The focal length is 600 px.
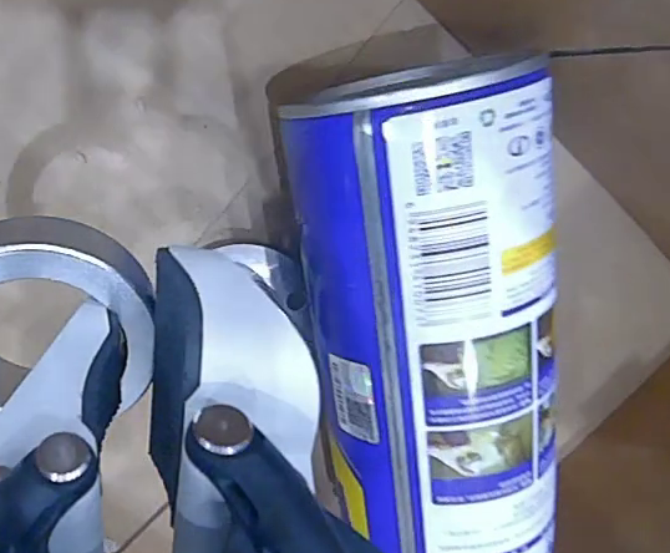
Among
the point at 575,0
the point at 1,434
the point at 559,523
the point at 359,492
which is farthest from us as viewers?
the point at 559,523

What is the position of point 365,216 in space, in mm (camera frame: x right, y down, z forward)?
(7, -13, 158)

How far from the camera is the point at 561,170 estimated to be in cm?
23.1

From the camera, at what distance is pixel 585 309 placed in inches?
10.01

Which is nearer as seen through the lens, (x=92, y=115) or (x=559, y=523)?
(x=92, y=115)

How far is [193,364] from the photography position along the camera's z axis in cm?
8.8

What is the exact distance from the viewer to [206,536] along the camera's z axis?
0.082 meters

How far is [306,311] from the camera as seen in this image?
20.8cm

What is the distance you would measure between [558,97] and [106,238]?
14.0 cm

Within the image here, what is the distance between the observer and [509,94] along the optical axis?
0.152 m

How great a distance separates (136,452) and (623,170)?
189 mm

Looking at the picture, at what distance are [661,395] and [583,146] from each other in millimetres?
107

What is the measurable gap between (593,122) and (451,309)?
0.244 ft

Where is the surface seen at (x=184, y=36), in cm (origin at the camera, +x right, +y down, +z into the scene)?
(-4.5, -7.1, 18.1)

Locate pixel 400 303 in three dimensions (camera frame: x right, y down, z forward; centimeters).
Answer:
(1.5, 0.9, 16.4)

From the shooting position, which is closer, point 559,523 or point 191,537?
point 191,537

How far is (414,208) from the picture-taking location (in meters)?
0.155

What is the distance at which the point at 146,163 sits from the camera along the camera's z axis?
0.189 metres

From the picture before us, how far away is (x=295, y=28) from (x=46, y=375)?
0.140 metres

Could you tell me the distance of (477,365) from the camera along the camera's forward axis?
0.559ft

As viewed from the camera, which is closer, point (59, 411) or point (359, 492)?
point (59, 411)

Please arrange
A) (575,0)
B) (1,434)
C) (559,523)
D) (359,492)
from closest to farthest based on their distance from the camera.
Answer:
(1,434) < (575,0) < (359,492) < (559,523)

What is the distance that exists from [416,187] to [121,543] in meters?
0.182
